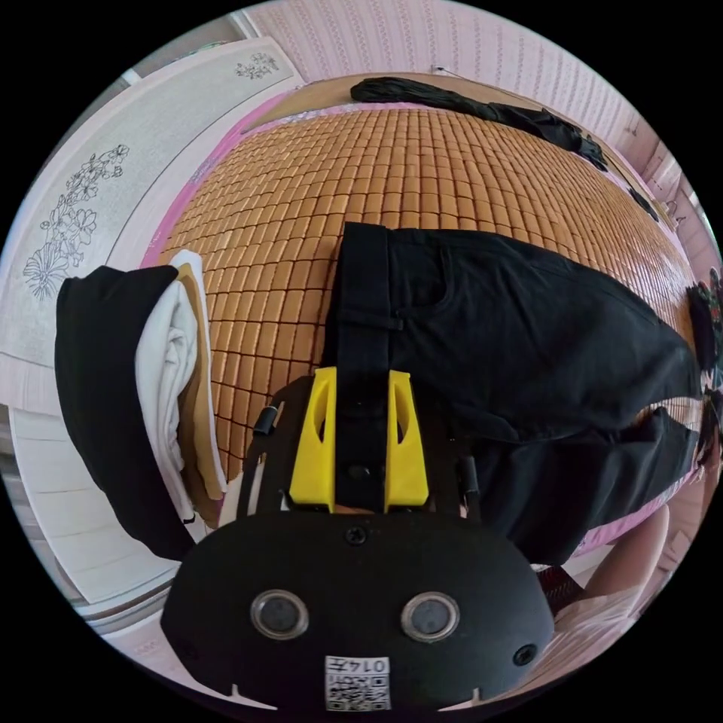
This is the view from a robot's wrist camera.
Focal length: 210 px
Who's farther from the camera here, the surface at (235,201) or the surface at (297,275)? The surface at (235,201).
Order the surface at (207,473) and the surface at (243,194) by distance to the camera: which is closest? The surface at (207,473).
Calculate the distance from the surface at (297,275) to the surface at (207,473). (in inches) Roughly is fine. 11 in.
From where this photo was taken, how far away is the surface at (309,311) (inches)? Roughly is fine. 9 in.
i need the depth for the surface at (328,190)
(in inches) Roughly is fine. 10 in.
Between the surface at (416,487) and the surface at (235,201), what's the distance (inches)? Roughly is fine. 21 in.
Find the real distance, not the image one, between the surface at (328,190) and the surface at (243,194). (in inches) Roughly is fine. 8 in.
